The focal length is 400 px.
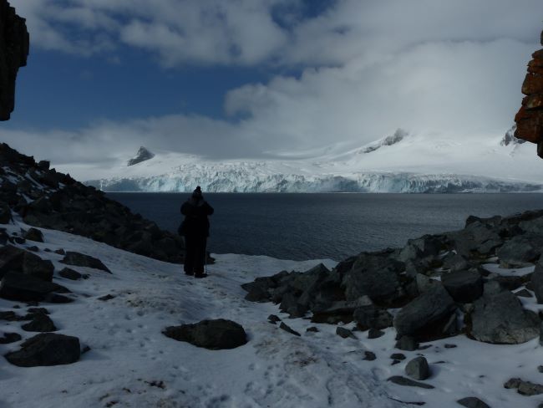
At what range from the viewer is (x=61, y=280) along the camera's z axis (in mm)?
12039

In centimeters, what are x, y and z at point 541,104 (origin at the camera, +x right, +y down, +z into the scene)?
(826, -305, 1223)

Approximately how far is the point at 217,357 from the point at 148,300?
3559 millimetres

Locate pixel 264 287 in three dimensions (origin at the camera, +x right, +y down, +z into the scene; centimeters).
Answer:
(-30, 357, 1717)

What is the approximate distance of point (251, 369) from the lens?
789 cm

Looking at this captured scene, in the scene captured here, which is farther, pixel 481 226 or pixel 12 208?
pixel 12 208

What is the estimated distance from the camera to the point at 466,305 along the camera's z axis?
10219 millimetres

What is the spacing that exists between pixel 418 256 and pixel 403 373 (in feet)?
25.3

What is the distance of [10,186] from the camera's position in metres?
25.8

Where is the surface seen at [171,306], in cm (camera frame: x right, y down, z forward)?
(-275, 282, 1102)

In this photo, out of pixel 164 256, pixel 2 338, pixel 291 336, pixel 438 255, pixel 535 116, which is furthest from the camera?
pixel 164 256

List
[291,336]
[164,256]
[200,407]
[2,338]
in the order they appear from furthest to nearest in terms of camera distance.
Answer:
1. [164,256]
2. [291,336]
3. [2,338]
4. [200,407]

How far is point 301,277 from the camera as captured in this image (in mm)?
15859

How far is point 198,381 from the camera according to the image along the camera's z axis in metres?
7.09

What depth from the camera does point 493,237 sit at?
50.2ft

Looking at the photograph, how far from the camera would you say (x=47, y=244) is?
53.6ft

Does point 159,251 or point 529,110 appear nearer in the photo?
point 529,110

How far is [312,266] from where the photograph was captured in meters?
26.8

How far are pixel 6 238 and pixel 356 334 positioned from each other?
12.5 metres

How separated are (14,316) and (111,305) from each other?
225cm

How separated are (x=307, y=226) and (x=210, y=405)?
217 ft

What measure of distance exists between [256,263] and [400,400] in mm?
18505
